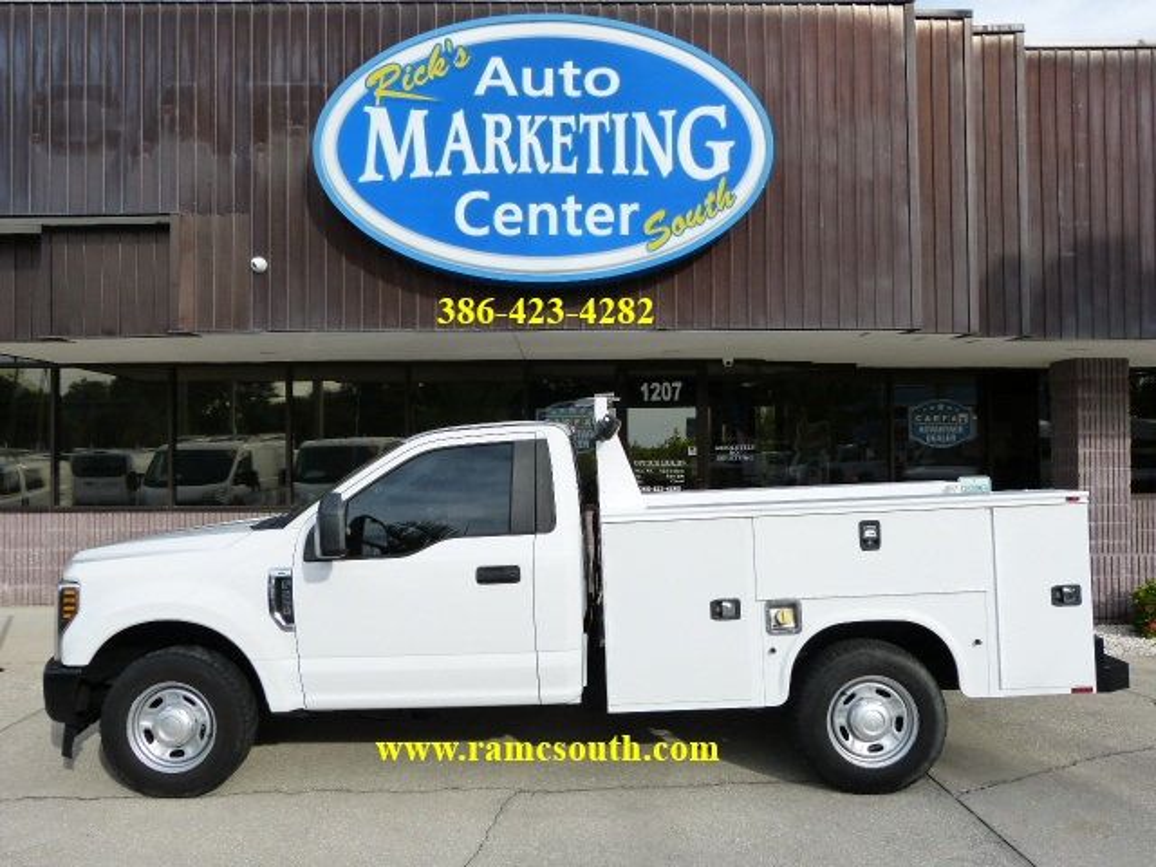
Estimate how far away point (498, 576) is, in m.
4.72
